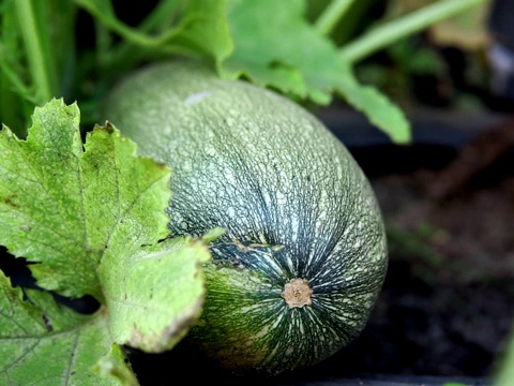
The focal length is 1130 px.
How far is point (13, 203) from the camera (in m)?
0.61
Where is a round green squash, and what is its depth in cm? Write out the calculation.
Location: (263, 214)
Edge pixels: (174, 62), (336, 350)
Apparent size = sqrt((336 - 174)^2 + (350 - 62)^2) = 330 px
Actual size: about 18.4 cm
Depth = focal length * actual size / apparent size = 1130 * 18.4 / 330 = 63.0 cm
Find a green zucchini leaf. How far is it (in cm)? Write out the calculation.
Location: (95, 224)
Edge pixels: (5, 128), (187, 325)
Apparent size = sqrt((187 - 5)^2 + (325 - 128)^2) = 268 px
Actual size: about 14.5 cm
Depth = focal length * actual size / apparent size = 1130 * 14.5 / 268 = 61.1 cm
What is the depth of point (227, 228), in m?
0.61
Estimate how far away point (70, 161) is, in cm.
61.2
